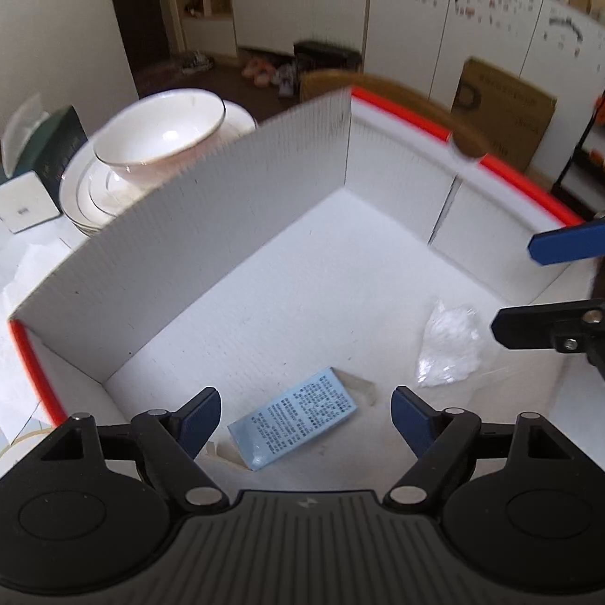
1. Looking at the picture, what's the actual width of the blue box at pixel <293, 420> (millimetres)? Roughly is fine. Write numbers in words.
Thirty-one millimetres
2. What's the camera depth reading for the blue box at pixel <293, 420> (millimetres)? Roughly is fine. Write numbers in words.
One hundred eighty-seven millimetres
